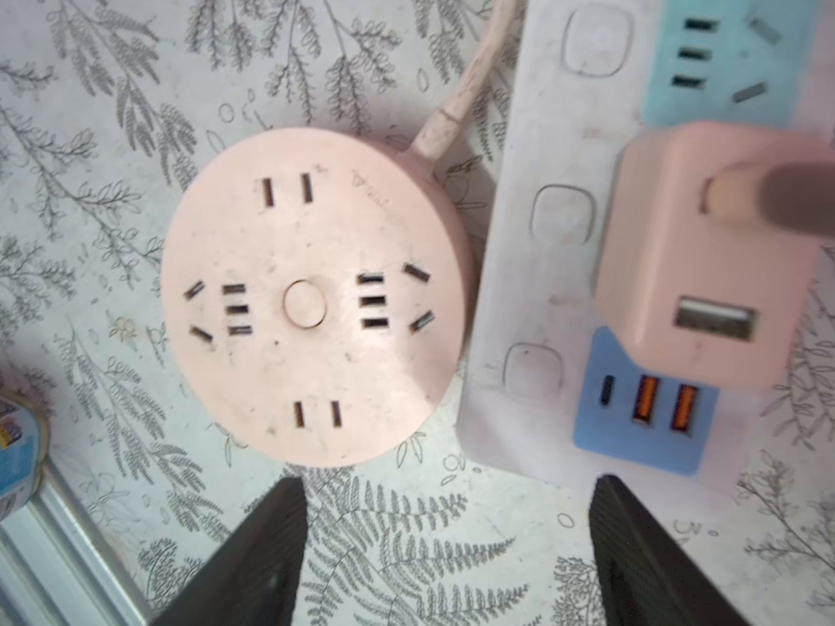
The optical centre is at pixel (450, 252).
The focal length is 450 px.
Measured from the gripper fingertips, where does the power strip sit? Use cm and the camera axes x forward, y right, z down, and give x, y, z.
(2.3, 2.8, -7.8)
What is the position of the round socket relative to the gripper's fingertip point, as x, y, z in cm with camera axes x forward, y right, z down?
(4.3, -4.0, -3.7)
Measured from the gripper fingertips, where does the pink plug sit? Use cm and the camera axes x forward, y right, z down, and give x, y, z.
(-2.3, 4.2, -4.9)
